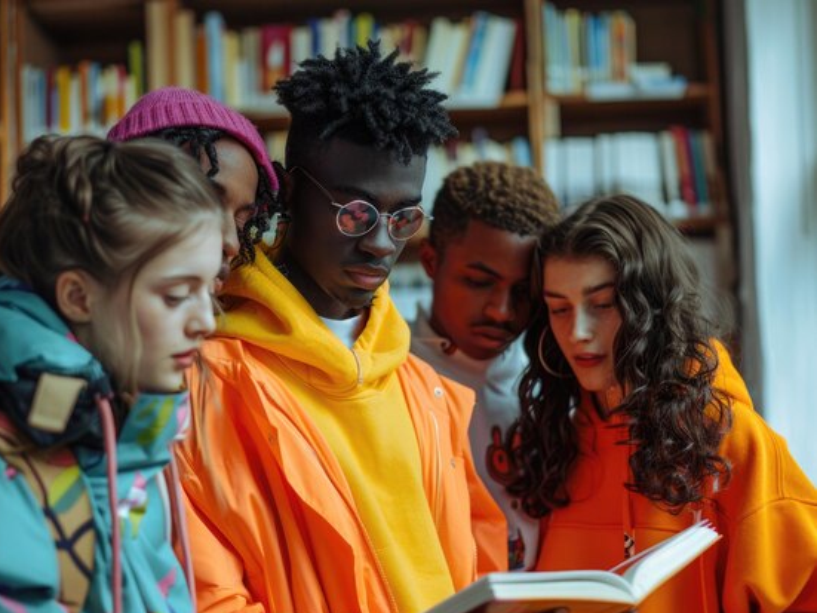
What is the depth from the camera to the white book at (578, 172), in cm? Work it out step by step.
Edge pixels: (575, 137), (579, 204)
Physical size across the view ≈ 20.8 cm
Apparent size = sqrt((579 - 575)^2 + (204 - 137)^2) = 67 px
Focal length ≈ 1100 px
Depth = focal length * physical size / apparent size = 1100 * 20.8 / 67 = 341.5 cm
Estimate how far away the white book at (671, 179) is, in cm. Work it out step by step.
Edge pixels: (666, 131), (678, 218)
Physical size across the view ≈ 27.0 cm
Apparent size = sqrt((678 - 666)^2 + (218 - 131)^2) = 88 px
Depth = focal length * physical size / apparent size = 1100 * 27.0 / 88 = 337.5 cm
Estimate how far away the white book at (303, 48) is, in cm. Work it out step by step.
Edge pixels: (296, 26), (296, 69)
Physical size across the view ≈ 13.4 cm
Apparent size = 69 - 26 = 43 px
Depth = focal length * physical size / apparent size = 1100 * 13.4 / 43 = 342.8 cm
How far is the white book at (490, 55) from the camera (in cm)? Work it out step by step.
Edge pixels: (505, 18), (483, 106)
Physical size across the view ≈ 28.3 cm
Apparent size = sqrt((505 - 483)^2 + (106 - 18)^2) = 91 px
Depth = focal length * physical size / apparent size = 1100 * 28.3 / 91 = 342.1 cm
